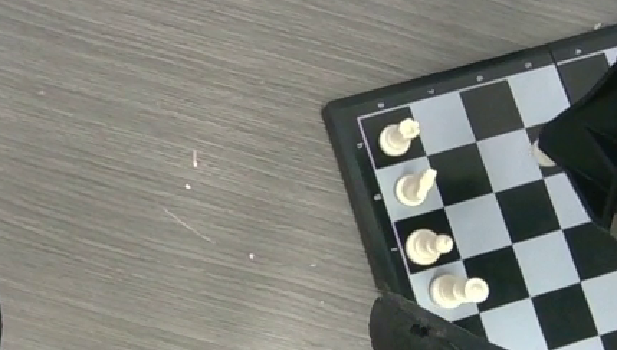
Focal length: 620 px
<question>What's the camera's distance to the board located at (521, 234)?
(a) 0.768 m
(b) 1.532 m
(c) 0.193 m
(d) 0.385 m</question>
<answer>(d)</answer>
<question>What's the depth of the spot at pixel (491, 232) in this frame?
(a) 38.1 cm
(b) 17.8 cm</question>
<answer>(a)</answer>
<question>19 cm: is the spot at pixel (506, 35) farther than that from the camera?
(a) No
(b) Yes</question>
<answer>(b)</answer>
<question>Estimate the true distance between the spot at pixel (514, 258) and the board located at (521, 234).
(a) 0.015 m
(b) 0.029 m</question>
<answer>(a)</answer>
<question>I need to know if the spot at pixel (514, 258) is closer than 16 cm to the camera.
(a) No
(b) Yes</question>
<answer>(a)</answer>
